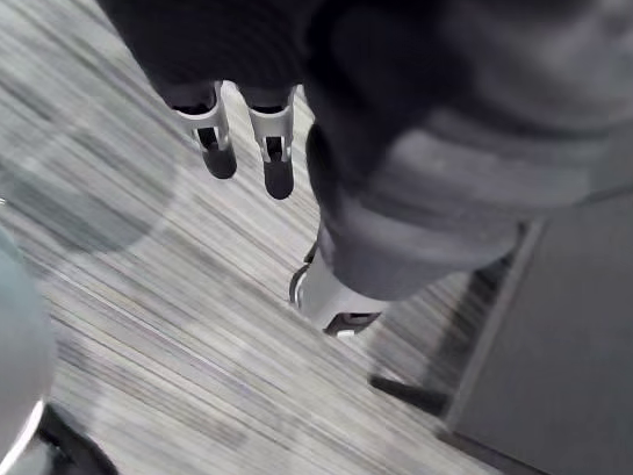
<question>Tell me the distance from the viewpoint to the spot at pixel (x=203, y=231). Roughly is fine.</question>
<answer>61 centimeters.</answer>
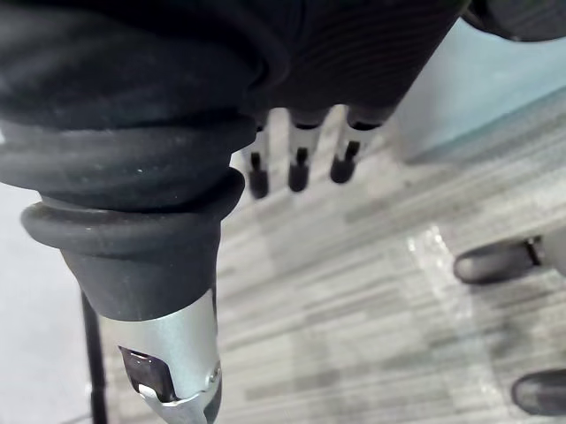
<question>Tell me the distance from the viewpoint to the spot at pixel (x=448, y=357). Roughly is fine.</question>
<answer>55 centimeters.</answer>
